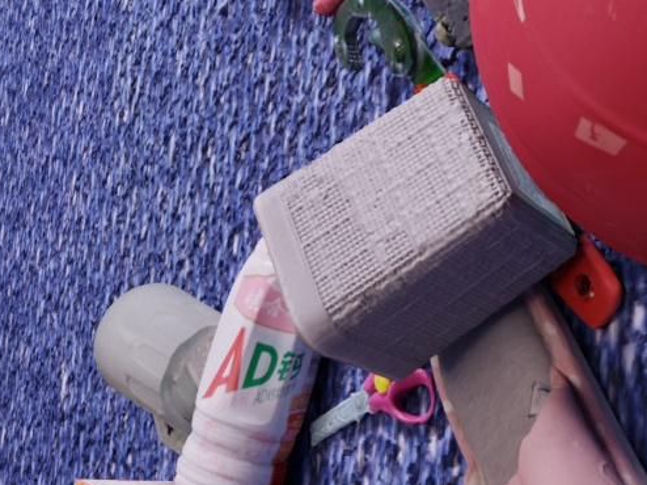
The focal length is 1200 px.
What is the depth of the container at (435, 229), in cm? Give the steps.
Opposite edges: (291, 317), (517, 158)
Actual size ≈ 12.9 cm
Apparent size = sqrt((517 - 291)^2 + (317 - 158)^2) = 276 px
Depth = focal length * actual size / apparent size = 1200 * 12.9 / 276 = 56.1 cm
